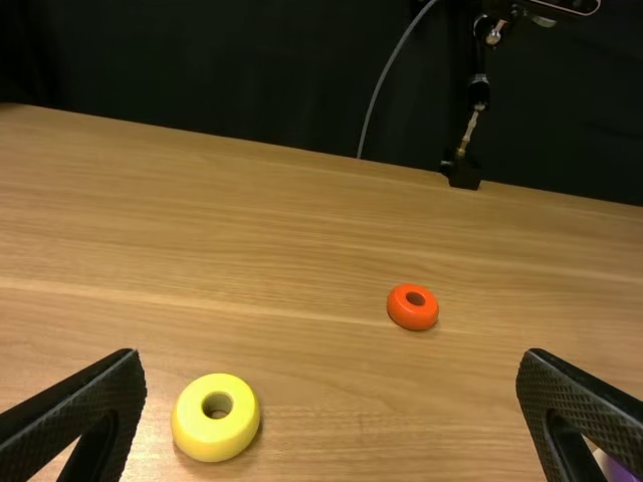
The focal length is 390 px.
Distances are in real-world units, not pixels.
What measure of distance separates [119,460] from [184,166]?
18.06 inches

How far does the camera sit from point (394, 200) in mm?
518

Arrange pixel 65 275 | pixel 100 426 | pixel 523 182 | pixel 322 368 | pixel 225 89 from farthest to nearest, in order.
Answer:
pixel 523 182 → pixel 225 89 → pixel 65 275 → pixel 322 368 → pixel 100 426

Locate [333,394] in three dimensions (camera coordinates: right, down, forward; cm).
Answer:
(0.6, 10.4, 26.2)

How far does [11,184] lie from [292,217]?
284 millimetres

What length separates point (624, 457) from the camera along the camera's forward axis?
5.6 centimetres

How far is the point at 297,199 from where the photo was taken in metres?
0.47

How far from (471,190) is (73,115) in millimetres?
590

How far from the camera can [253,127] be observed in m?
0.67

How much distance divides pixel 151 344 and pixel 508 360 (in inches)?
10.77

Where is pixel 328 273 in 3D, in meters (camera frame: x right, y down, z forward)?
(0.003, 0.032, 0.366)

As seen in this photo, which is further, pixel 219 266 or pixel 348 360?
pixel 219 266

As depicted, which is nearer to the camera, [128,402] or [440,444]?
[128,402]

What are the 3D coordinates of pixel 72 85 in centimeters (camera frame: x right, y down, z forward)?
(-40.9, -24.9, 63.1)

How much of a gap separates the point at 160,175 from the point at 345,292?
0.27 metres

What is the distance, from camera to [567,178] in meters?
0.75

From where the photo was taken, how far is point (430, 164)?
717 mm

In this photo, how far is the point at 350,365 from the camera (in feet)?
0.93

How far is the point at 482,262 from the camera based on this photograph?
0.43 meters

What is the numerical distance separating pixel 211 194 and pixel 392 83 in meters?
0.37

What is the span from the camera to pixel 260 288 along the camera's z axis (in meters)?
0.33

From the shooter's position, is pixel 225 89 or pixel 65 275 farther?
pixel 225 89

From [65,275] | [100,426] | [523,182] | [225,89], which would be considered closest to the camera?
[100,426]
